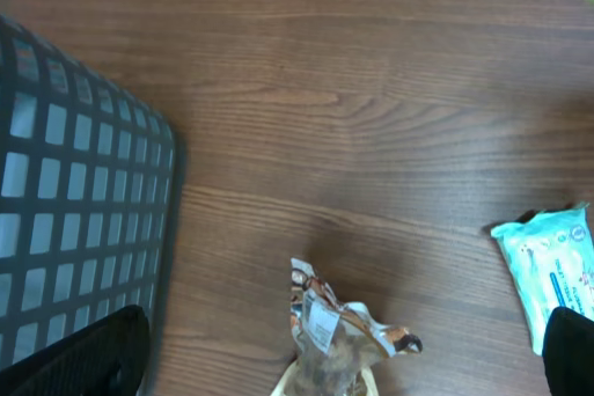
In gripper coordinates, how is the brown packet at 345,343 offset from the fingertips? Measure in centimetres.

right by 0.4, down by 17.3, forward by 15.4

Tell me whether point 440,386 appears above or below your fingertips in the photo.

below

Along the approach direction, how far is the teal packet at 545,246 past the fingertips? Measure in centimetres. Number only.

20.3

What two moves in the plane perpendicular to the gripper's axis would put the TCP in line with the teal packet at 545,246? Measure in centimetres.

right by 17.8, down by 11.0

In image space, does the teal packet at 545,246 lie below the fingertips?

no

